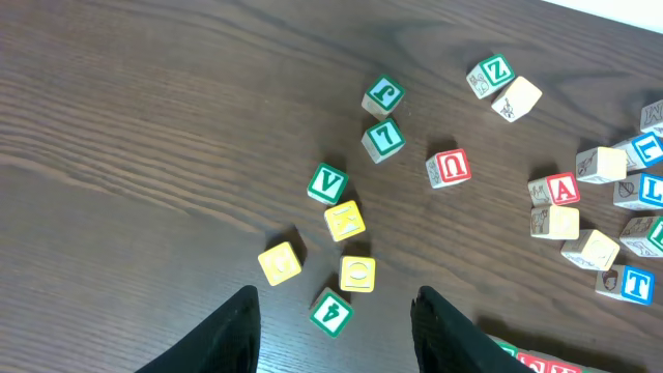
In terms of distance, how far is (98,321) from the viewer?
308 mm

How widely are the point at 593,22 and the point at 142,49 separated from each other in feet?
1.703

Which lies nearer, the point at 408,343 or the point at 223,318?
the point at 223,318

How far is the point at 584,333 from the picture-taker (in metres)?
0.335

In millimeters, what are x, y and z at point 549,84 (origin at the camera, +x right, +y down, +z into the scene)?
(246, -117, 380)

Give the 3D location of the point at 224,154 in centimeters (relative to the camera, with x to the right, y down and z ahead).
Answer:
(-11.2, -3.3, 34.2)

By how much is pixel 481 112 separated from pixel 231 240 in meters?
0.297

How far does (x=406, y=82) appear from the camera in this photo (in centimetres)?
36.9

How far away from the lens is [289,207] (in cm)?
33.7

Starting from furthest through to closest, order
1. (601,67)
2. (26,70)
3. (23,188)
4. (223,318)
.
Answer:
(601,67) > (26,70) > (23,188) > (223,318)

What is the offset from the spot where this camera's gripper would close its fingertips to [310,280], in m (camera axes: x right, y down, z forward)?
(-0.022, 0.057, 0.231)

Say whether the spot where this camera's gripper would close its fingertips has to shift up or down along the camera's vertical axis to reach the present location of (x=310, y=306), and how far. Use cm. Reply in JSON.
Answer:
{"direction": "down", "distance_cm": 8.0}

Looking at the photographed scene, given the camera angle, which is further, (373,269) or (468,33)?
(468,33)

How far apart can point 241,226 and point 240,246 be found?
1.9cm

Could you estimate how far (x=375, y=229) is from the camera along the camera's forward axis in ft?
1.113

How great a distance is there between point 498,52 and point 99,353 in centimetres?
51.2

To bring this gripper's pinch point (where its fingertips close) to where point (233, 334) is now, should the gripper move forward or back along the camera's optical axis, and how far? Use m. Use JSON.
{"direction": "back", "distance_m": 0.024}

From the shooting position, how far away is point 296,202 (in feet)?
1.112

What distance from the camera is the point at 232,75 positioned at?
0.358 m

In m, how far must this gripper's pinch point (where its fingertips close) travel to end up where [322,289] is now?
0.240

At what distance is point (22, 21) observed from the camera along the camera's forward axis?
0.354m

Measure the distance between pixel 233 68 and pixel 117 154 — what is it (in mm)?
147

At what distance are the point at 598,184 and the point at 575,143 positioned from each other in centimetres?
5.1

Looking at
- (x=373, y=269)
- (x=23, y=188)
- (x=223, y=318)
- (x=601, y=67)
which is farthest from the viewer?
(x=601, y=67)

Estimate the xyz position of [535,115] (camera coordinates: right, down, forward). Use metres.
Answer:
(0.224, -0.080, 0.373)

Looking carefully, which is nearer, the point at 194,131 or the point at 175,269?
the point at 175,269

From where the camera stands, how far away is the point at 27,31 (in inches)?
13.87
